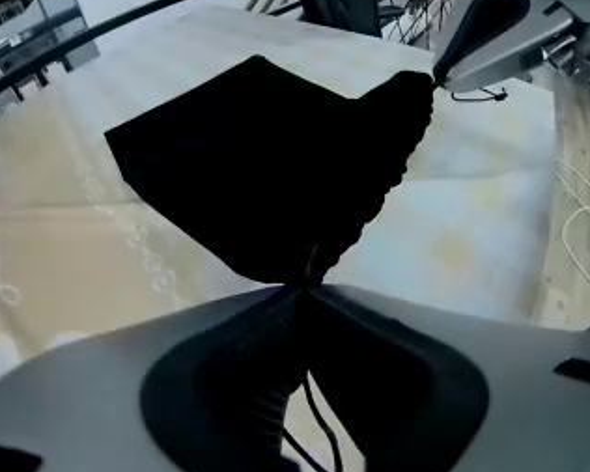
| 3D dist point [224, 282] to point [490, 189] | 0.233m. |
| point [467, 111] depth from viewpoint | 0.274m. |
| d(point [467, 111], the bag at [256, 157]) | 0.249m. |
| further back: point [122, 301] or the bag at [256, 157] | The bag at [256, 157]. |
